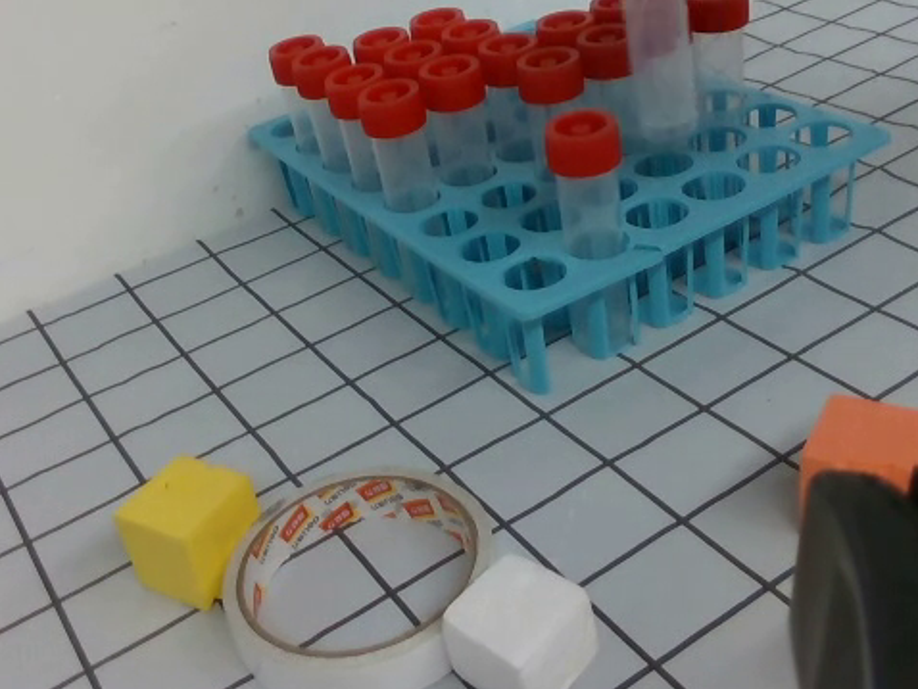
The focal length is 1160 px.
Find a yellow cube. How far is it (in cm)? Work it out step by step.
Position in the image: (183, 524)
Endpoints: (151, 588), (210, 465)
Size in the image = sqrt((210 - 151)^2 + (588 - 465)^2) = 136 px
True size ≈ 4.8 cm
Distance from the camera = focal length * true size / size in the image = 1160 * 4.8 / 136 = 40.9 cm
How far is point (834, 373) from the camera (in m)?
0.470
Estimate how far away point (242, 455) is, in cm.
48.3
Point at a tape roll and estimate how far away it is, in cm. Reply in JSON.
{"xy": [375, 676], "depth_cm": 35.6}
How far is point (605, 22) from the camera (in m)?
0.561
